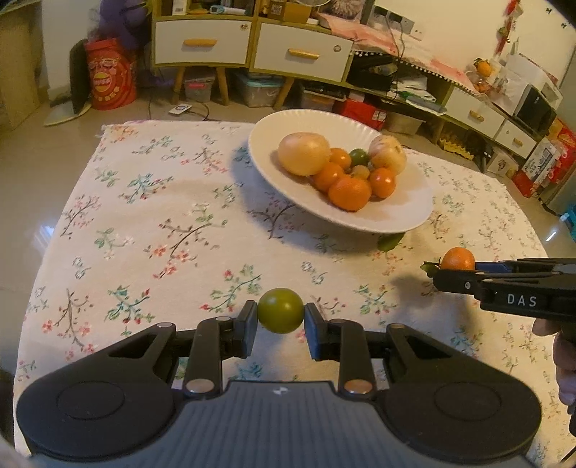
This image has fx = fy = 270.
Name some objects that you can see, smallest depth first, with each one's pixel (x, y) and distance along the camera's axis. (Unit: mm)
1. large pale yellow fruit: [300, 153], 234 mm
2. green leaf: [386, 243], 259 mm
3. white plate: [410, 205], 259 mm
4. large pale yellow fruit: [386, 151], 267 mm
5. wooden cabinet: [191, 41], 726 mm
6. wooden cabinet: [296, 51], 808 mm
7. clear plastic storage box: [198, 85], 927 mm
8. clear plastic storage box: [259, 92], 983 mm
9. red box: [365, 113], 1052 mm

